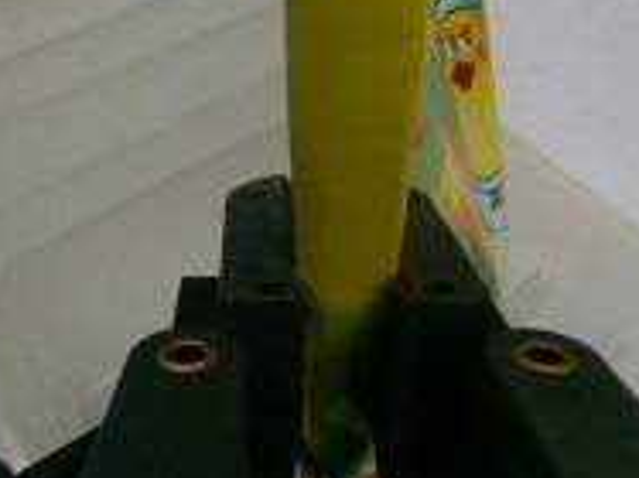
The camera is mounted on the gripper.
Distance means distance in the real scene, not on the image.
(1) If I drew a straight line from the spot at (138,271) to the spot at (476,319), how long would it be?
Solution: Approximately 6.8in
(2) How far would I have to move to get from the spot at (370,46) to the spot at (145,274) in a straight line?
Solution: Approximately 7.0in
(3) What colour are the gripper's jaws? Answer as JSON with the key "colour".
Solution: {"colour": "black"}
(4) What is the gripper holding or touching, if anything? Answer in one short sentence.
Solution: The gripper is holding a thin, upright item with a printed cartoon design on one side.
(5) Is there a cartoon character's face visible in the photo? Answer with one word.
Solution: Yes
